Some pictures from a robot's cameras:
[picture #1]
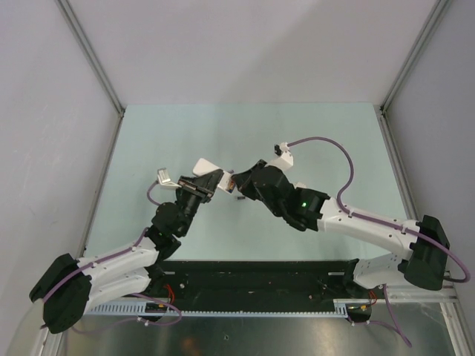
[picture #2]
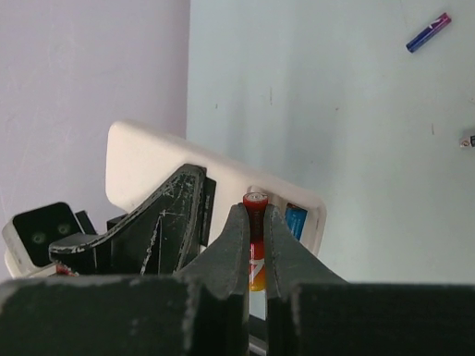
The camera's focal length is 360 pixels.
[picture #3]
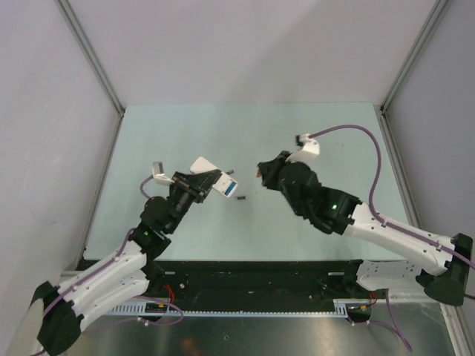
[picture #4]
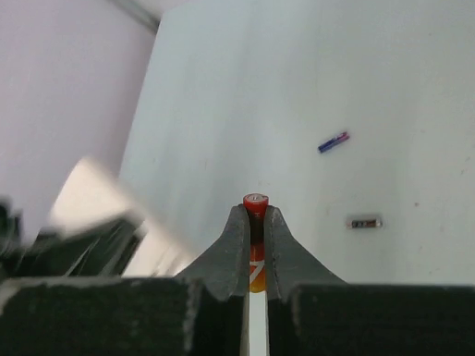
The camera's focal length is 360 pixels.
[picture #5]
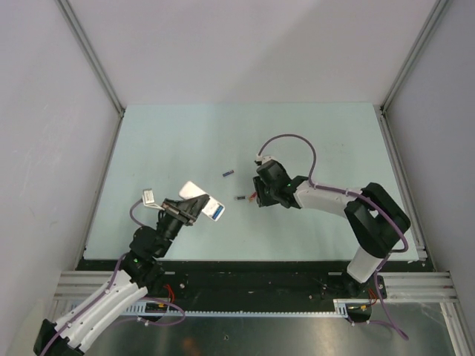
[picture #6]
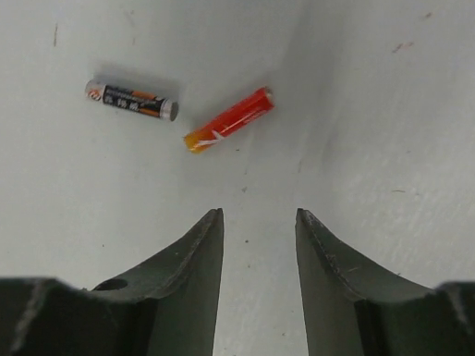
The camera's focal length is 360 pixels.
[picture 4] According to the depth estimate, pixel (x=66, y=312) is 0.034 metres from the camera.
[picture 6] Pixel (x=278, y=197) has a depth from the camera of 0.170 metres.
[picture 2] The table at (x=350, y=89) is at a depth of 0.398 metres.
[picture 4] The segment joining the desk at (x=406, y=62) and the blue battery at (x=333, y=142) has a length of 0.134 metres.
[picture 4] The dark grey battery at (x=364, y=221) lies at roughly 0.403 metres from the camera.
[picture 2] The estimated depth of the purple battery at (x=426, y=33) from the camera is 0.321 metres.
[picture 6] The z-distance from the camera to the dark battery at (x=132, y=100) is 0.165 metres.
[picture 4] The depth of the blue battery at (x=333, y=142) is 0.460 metres.
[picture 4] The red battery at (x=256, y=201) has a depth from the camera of 0.138 metres.
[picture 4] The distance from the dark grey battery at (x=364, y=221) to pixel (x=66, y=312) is 0.405 metres.
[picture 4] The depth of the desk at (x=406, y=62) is 0.437 metres.
